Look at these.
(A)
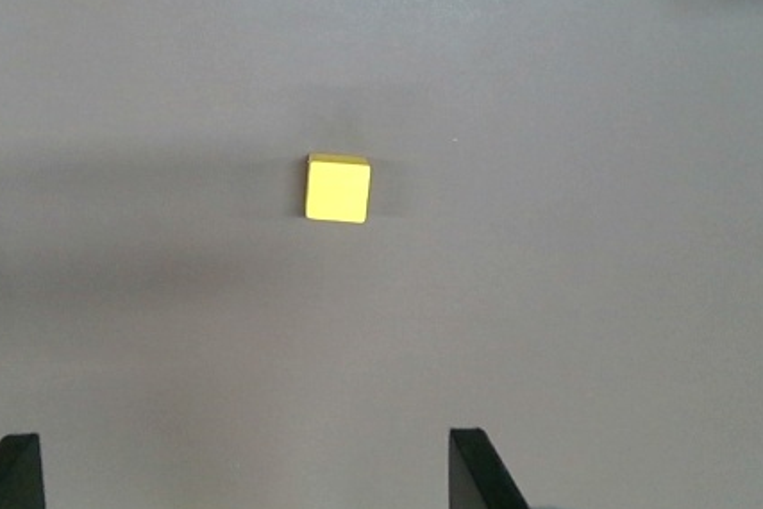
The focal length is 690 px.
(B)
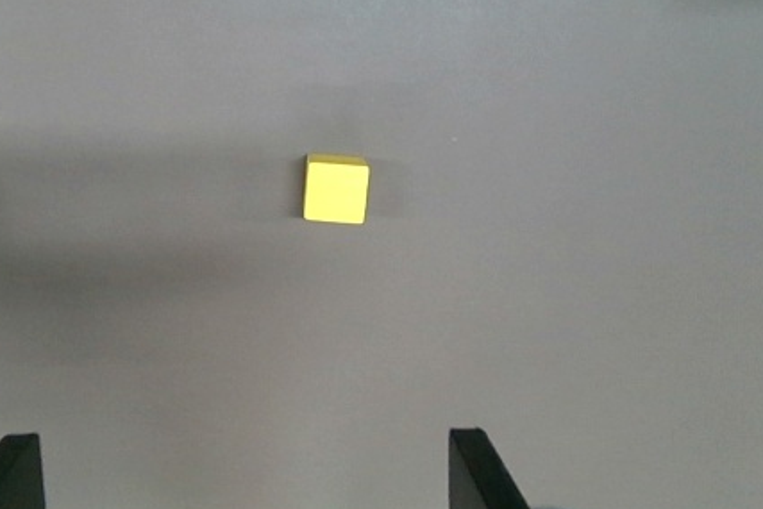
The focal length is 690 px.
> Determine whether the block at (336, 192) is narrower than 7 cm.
Yes.
